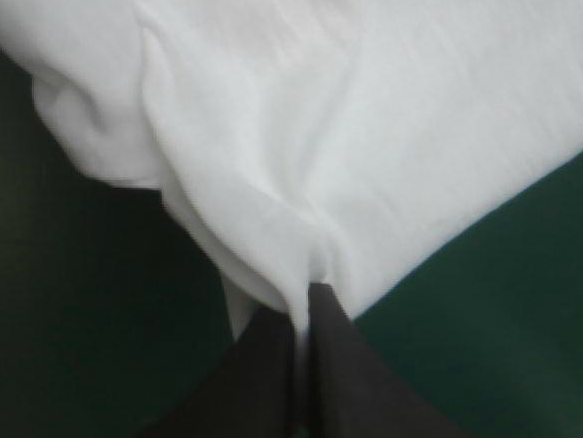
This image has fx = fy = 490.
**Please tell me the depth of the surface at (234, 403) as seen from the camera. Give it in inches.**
2.8 inches, roughly.

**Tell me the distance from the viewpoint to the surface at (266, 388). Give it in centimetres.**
Looks like 7.6 centimetres.

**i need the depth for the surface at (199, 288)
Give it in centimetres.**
Approximately 16.6 centimetres.

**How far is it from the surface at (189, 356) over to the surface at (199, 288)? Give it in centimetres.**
Just about 2.6 centimetres.

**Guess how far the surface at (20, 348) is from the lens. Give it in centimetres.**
Roughly 16.0 centimetres from the viewpoint.

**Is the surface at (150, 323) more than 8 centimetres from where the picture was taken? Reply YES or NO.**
YES

